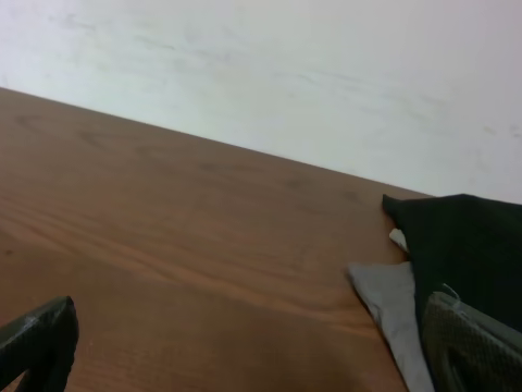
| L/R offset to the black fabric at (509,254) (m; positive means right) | 0.283 |
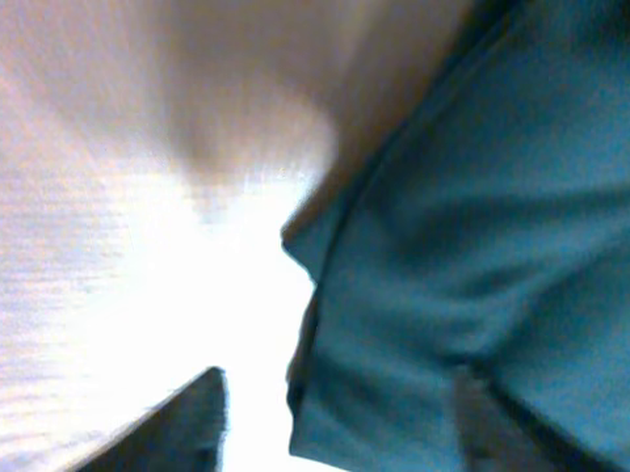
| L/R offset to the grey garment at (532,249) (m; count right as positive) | 0.075 |
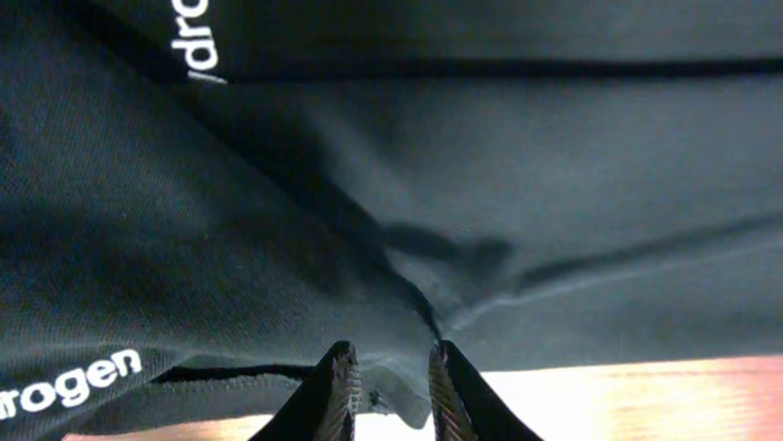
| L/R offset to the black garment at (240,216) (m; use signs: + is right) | -0.043 |
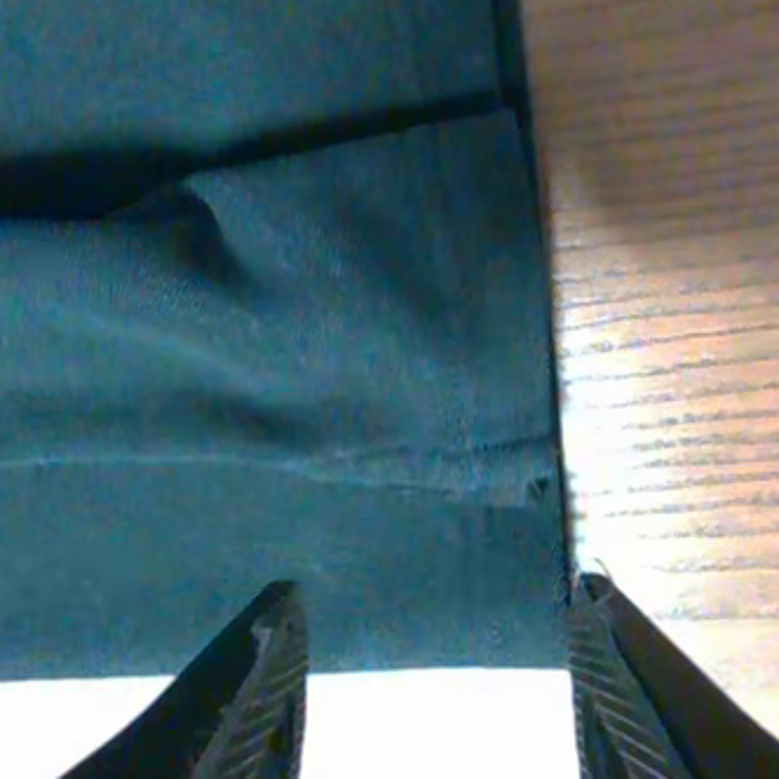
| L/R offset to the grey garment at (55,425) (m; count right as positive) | -0.086 |
